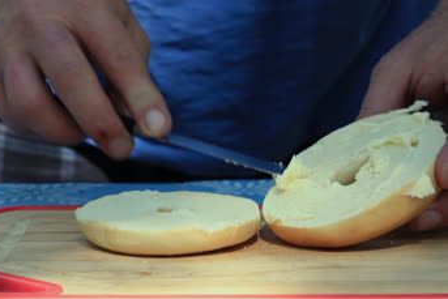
(1) Compute the real length of the butter on bagel at x=169, y=222.
Solution: 3.9 inches
(2) Estimate the distance from the camera to the butter on bagel at x=169, y=222.
Solution: 24.0 inches
(3) Camera-to-knife blade at x=210, y=150 range?
Solution: 27.0 inches
